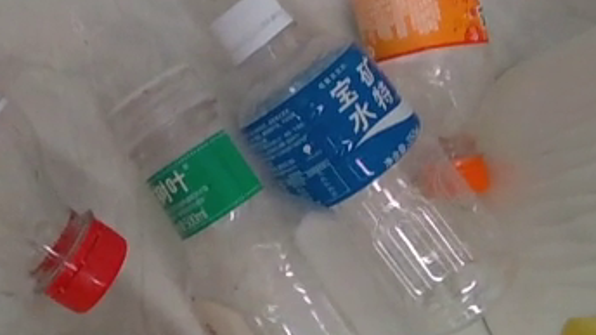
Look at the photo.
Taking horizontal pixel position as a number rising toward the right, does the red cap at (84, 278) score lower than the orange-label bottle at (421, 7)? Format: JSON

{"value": "yes"}

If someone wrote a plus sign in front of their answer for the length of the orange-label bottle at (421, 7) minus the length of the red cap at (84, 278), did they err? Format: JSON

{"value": "no"}

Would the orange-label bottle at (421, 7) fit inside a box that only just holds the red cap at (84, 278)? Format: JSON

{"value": "no"}

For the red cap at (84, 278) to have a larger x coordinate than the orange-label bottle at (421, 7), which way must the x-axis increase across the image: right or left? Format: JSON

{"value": "left"}

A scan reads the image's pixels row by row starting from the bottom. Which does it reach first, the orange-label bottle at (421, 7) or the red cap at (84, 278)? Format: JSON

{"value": "the red cap"}

